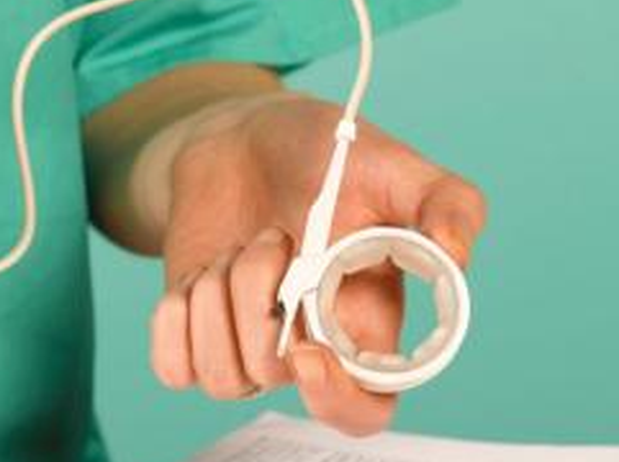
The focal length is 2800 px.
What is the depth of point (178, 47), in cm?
134.5
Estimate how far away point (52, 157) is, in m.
1.24
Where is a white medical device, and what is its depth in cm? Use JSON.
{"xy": [304, 281], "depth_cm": 97.9}
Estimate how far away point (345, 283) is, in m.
1.02
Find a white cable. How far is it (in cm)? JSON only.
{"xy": [19, 101], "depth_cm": 106.6}
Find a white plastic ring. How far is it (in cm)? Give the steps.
Pixel: (412, 263)
Opposite edges: (360, 232), (422, 383)
Span in the image = sqrt((422 - 360)^2 + (383 - 232)^2) = 163 px
Actual span: about 5.7 cm
Depth = focal length * actual span / span in the image = 2800 * 5.7 / 163 = 97.9 cm
